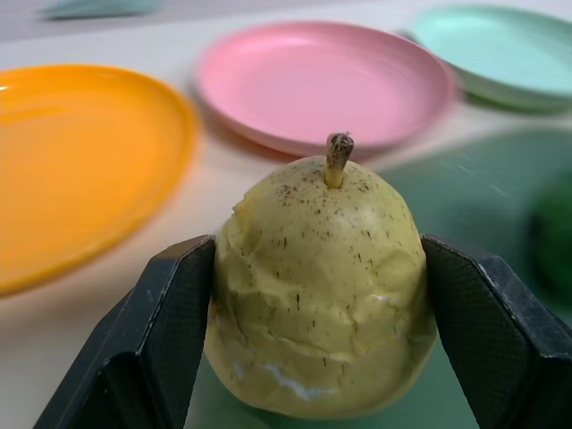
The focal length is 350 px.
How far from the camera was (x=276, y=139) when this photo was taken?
21.7cm

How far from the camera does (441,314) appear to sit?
0.087 meters

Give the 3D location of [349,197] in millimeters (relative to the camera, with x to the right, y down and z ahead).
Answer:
(15, -4, 84)

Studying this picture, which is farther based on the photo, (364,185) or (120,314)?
(364,185)

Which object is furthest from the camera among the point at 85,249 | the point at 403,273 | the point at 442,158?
the point at 442,158

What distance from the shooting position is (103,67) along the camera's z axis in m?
0.267

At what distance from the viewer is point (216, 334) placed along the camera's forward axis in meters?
0.094

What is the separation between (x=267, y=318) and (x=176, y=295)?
0.068ft

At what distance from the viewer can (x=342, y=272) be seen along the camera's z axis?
7.8cm

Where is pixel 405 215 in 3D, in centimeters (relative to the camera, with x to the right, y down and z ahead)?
(3.1, 0.0, 9.2)

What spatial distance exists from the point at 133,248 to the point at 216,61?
0.177 m

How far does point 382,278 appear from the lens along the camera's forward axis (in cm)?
8.1

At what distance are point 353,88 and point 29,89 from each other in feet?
0.809

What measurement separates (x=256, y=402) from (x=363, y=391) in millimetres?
27

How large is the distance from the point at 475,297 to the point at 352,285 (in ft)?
0.082

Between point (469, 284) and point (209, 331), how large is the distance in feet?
0.219

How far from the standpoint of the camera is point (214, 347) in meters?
0.096

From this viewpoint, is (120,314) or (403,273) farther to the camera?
(403,273)

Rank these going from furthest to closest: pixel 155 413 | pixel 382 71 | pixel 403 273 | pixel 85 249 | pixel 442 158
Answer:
1. pixel 382 71
2. pixel 442 158
3. pixel 85 249
4. pixel 403 273
5. pixel 155 413

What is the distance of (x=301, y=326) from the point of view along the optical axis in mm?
78

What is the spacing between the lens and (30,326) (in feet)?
0.490

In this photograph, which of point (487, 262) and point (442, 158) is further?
point (442, 158)

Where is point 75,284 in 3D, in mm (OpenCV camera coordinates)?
(-98, 32, 164)
